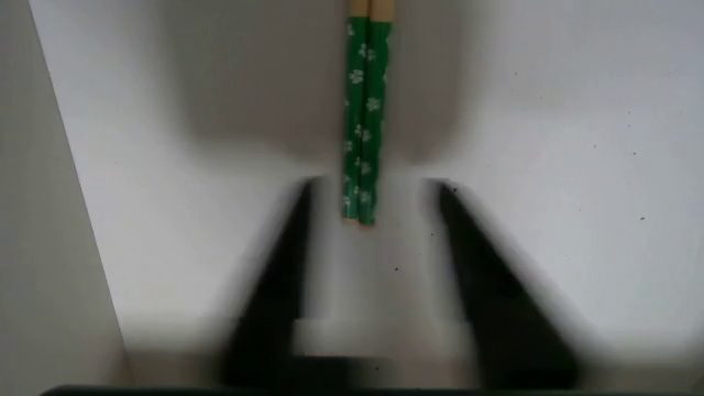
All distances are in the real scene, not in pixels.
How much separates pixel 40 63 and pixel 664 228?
0.24 meters

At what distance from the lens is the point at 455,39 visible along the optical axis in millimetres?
112

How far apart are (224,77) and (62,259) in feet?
0.30

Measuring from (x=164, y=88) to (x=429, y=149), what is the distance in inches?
3.72

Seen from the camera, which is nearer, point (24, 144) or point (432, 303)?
point (24, 144)

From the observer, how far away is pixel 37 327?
12.5 cm

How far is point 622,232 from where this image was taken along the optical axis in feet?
0.48

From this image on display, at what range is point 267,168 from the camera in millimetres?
136

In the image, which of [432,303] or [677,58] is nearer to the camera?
[677,58]

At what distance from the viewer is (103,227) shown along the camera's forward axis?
14.8cm

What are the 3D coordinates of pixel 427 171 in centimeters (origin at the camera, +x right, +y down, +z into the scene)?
(2.9, -0.9, 13.5)

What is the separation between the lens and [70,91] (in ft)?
0.40

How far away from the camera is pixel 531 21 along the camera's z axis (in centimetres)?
10.9

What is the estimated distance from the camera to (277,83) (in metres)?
0.12

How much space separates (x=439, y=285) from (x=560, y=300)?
0.06m

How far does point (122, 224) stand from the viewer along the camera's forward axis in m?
0.15

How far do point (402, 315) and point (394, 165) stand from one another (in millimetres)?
80

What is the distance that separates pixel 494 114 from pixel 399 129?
0.03 meters

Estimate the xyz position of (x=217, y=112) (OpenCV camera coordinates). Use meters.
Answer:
(-0.047, -0.029, 0.125)

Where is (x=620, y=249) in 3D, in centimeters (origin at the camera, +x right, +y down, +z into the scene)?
(11.6, 2.3, 15.3)
